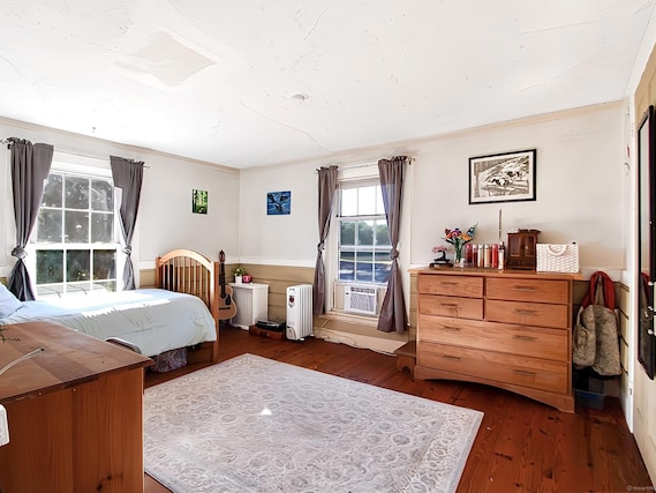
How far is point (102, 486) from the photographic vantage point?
1136 mm

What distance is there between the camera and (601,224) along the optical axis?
2.86 meters

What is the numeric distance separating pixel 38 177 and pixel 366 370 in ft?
11.6

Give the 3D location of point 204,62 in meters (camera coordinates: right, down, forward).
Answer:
(-0.75, -1.11, 2.14)

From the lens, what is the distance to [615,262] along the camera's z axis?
2.80 meters

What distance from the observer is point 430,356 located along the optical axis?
9.99 feet

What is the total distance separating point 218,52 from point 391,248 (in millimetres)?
2559

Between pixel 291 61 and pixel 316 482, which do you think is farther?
pixel 291 61

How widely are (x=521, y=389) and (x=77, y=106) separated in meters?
4.08

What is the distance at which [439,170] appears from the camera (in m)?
3.60

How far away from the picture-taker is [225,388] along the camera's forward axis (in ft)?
9.40

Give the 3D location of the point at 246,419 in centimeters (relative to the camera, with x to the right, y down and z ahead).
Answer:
(-55, 117, 238)

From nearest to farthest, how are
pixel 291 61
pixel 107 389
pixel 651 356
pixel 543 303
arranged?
1. pixel 107 389
2. pixel 651 356
3. pixel 291 61
4. pixel 543 303

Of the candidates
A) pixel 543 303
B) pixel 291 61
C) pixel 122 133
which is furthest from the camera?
pixel 122 133

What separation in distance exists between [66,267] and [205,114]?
2177 millimetres

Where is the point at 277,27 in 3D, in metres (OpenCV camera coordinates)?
(-0.26, -1.12, 1.81)

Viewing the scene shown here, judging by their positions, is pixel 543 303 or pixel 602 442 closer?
pixel 602 442

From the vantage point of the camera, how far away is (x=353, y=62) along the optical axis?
2157 mm

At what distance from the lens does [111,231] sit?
3936 mm

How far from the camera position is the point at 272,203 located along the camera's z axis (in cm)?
488

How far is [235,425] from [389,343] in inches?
80.5

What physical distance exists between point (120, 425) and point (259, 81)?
2.11 metres
